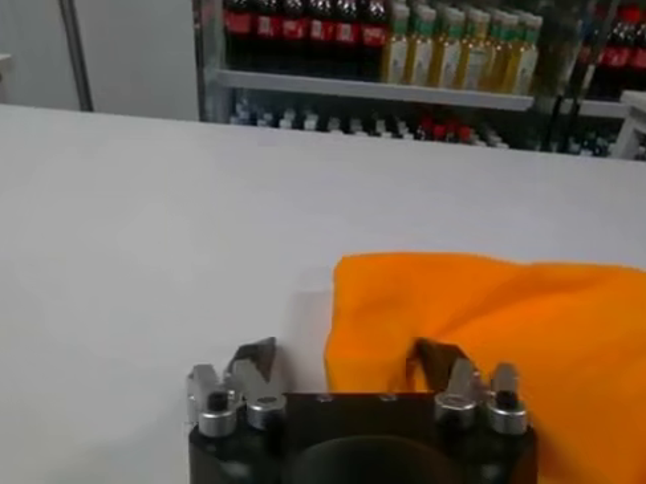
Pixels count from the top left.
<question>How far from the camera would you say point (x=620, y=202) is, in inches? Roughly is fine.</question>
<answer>Around 18 in.</answer>
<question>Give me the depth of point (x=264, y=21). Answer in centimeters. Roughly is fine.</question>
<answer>It's 113 cm away.</answer>
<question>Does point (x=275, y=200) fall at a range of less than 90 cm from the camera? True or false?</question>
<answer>true</answer>
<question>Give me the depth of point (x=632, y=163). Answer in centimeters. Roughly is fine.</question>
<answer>Somewhere near 57 cm.</answer>
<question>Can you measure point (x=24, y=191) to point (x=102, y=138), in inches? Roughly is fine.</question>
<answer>Just about 5 in.</answer>
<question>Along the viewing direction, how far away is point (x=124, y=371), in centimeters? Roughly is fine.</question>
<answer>22 cm or so.</answer>
